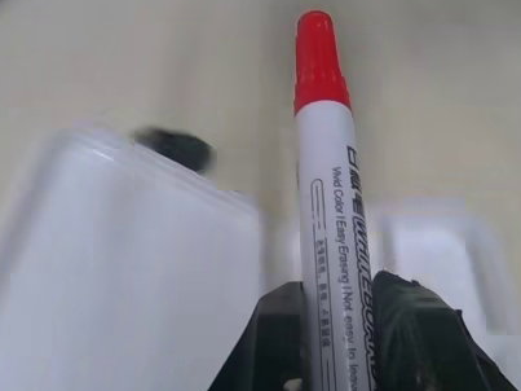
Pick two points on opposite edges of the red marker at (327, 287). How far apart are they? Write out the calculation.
Physical span ≈ 1.1 cm
Opposite edges: (304, 289), (370, 285)
Span in the image = √((370 - 304)² + (289 - 285)²) = 66 px
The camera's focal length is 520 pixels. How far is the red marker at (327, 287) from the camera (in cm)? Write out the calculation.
Distance from the camera = focal length × physical span / span in the image = 520 × 1.1 / 66 = 8.7 cm
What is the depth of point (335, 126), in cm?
10.7
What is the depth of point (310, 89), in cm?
11.5
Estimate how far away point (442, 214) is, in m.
0.223
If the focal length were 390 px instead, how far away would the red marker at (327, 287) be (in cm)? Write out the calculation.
Distance from the camera = focal length × physical span / span in the image = 390 × 1.1 / 66 = 6.5 cm
